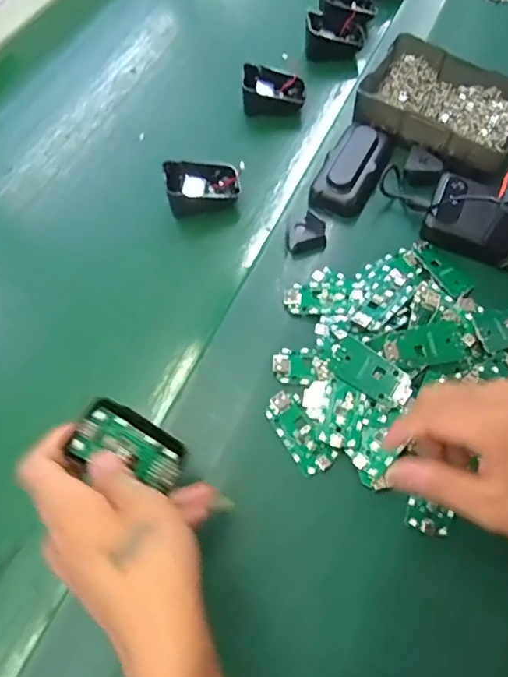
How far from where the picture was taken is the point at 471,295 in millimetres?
436

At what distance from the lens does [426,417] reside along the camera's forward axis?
0.980 feet

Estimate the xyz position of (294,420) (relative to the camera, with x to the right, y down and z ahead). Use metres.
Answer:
(0.033, 0.060, 0.400)

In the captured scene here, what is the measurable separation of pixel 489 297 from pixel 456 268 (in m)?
0.039

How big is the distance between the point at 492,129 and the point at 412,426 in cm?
35.4

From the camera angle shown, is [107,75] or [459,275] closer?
[459,275]

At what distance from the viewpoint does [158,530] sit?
278 mm

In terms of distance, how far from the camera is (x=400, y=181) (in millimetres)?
489

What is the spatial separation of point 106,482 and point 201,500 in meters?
0.059

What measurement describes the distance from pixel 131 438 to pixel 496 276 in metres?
0.336

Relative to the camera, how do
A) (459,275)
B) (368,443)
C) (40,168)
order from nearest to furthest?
(368,443), (459,275), (40,168)

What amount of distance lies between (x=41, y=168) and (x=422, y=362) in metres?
0.425

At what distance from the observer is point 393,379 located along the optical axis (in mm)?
382

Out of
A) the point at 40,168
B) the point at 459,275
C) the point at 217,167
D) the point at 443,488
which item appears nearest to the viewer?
the point at 443,488

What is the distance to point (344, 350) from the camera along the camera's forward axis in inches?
15.58

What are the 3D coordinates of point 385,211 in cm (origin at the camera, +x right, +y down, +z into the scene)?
(12.9, -12.4, 49.0)

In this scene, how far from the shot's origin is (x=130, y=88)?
595 mm

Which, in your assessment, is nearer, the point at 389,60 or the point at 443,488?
the point at 443,488

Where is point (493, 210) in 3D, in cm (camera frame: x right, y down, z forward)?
(20.2, -10.8, 41.5)

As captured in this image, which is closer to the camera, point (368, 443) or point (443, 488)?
point (443, 488)

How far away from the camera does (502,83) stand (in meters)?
0.520

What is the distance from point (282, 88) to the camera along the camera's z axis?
550 millimetres

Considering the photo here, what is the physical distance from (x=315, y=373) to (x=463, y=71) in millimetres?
380
